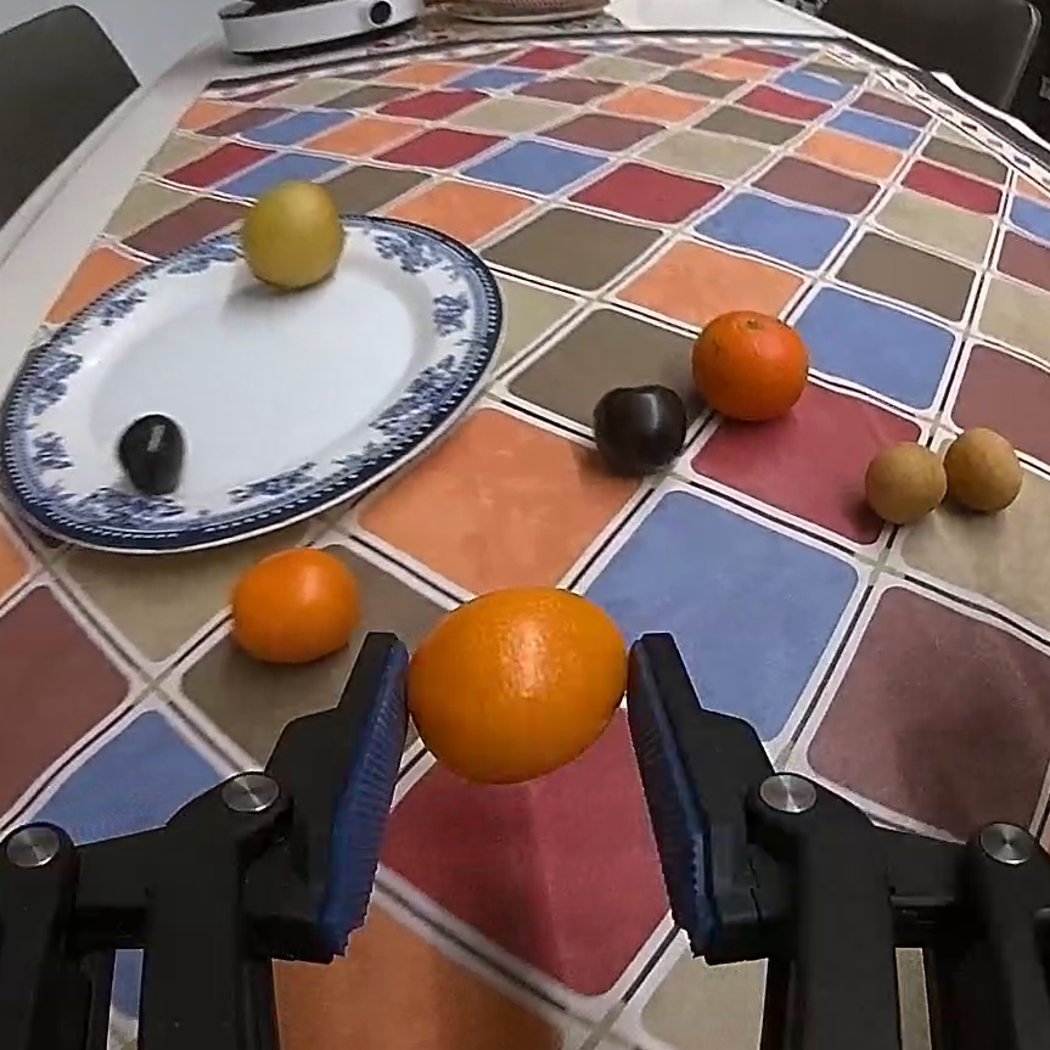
> Sweeping a ruler's edge bottom-to-top across the picture, which object does it meet first, the yellow-green fruit at (293, 234) or the dark plum?
Options: the yellow-green fruit | the dark plum
the dark plum
> Suppose the image were accidentally flipped left-to-right. On which side of centre would the small dark fruit at (153, 450) then be, left or right?
Options: left | right
right
> If you slide a card upward over the picture from the bottom, which of the dark plum or the yellow-green fruit at (293, 234) disappears sooner?
Options: the yellow-green fruit | the dark plum
the dark plum
> If tape were laid horizontally from the left edge of the picture, which would it reach using less tape, the yellow-green fruit at (293, 234) or the dark plum?
Options: the yellow-green fruit | the dark plum
the yellow-green fruit
> Imagine showing someone this image flipped left-to-right; which object would they see farther right, the yellow-green fruit at (293, 234) or the dark plum?
Options: the yellow-green fruit | the dark plum
the yellow-green fruit
> Which image direction, left or right, takes a centred tool away from the small dark fruit at (153, 450)?
Options: right | left
right
